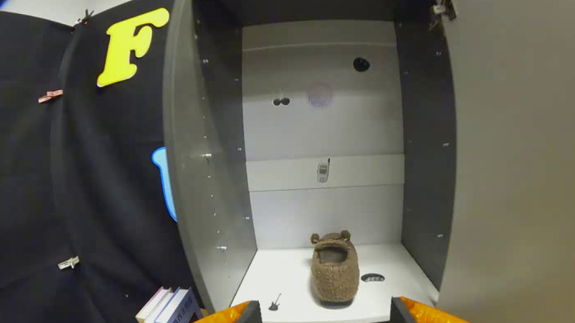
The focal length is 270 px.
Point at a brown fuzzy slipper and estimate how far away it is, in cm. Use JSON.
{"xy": [335, 269], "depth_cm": 38.4}
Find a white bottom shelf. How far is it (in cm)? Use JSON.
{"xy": [288, 287], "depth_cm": 44.1}
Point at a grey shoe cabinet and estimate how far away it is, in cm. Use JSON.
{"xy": [209, 155], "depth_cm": 37.5}
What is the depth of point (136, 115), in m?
0.638
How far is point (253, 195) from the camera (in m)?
0.590
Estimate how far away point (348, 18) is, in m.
0.478
